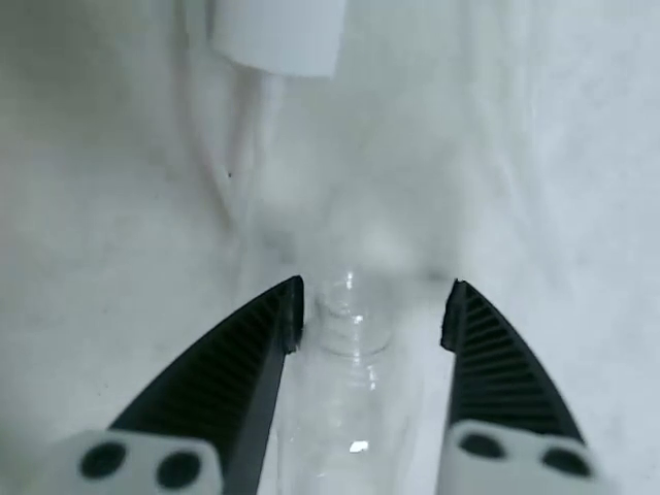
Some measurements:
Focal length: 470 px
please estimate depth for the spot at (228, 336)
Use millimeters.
111 millimeters

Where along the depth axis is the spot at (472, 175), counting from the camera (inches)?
4.8 inches

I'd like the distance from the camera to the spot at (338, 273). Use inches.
5.5 inches

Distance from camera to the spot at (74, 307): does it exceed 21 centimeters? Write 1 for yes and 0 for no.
0

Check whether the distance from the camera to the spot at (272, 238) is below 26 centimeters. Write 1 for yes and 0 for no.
1

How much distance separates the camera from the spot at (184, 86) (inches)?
4.4 inches

